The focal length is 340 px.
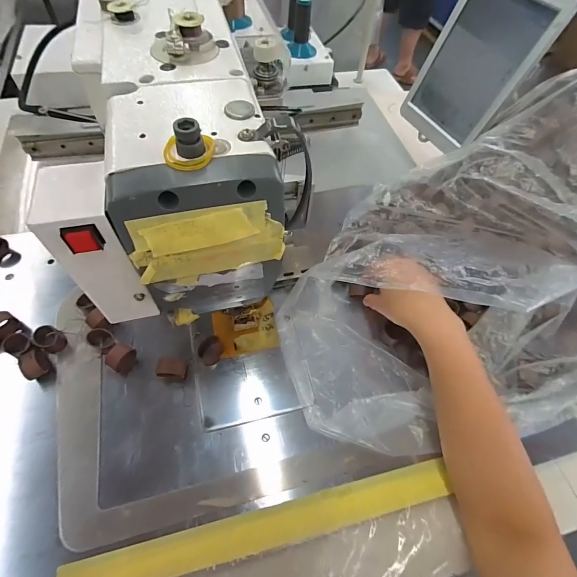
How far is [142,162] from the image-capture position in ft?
0.69

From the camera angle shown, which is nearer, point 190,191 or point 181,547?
point 190,191

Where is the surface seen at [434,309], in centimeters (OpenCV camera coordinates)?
(14.6, 2.1, 33.9)

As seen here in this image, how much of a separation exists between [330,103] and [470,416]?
515mm

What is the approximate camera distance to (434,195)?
50.8 cm

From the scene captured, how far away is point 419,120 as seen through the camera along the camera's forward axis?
55.6cm

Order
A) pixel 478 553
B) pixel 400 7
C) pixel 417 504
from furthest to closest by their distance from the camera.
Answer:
1. pixel 400 7
2. pixel 417 504
3. pixel 478 553

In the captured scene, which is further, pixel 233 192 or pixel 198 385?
pixel 198 385

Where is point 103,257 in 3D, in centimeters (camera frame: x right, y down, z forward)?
(-12.6, -2.1, 23.1)

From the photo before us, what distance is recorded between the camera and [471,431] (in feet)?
1.04

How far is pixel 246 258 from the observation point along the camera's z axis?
10.16 inches

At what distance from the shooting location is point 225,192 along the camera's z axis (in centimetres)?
21.2

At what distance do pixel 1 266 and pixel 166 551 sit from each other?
407mm

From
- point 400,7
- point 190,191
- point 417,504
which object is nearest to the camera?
point 190,191

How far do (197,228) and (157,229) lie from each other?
0.03 metres

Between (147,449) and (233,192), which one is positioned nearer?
(233,192)

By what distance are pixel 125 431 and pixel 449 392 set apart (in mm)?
335

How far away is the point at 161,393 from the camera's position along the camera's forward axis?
0.38m

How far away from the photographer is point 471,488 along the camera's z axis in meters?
0.31

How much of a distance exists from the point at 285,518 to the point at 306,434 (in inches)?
3.14

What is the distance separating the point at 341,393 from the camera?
0.39 meters

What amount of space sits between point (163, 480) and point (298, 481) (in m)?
0.14

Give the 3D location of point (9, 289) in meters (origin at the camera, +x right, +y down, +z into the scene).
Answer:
(-0.375, 0.001, 0.454)
